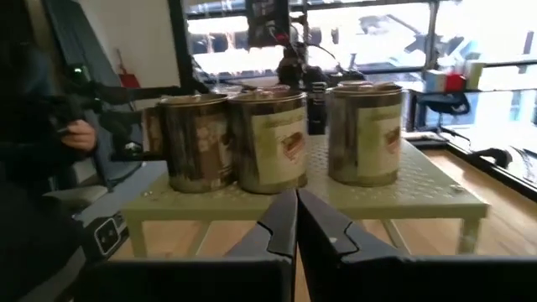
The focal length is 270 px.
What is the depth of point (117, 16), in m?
2.81
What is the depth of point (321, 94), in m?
0.63
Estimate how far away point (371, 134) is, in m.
0.25
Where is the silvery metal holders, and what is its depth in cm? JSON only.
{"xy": [268, 138], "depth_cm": 25.0}
